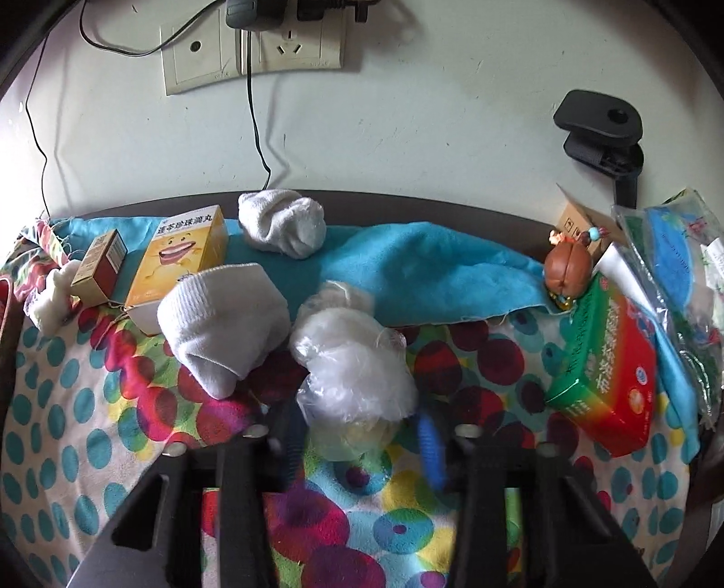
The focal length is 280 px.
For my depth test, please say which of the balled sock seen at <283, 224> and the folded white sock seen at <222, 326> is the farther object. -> The balled sock.
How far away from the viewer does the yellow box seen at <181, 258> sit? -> Depth: 137 mm.
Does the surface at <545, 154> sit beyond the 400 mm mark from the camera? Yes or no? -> No
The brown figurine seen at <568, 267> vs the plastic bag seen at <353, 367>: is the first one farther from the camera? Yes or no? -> Yes
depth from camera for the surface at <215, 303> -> 96 mm or so.
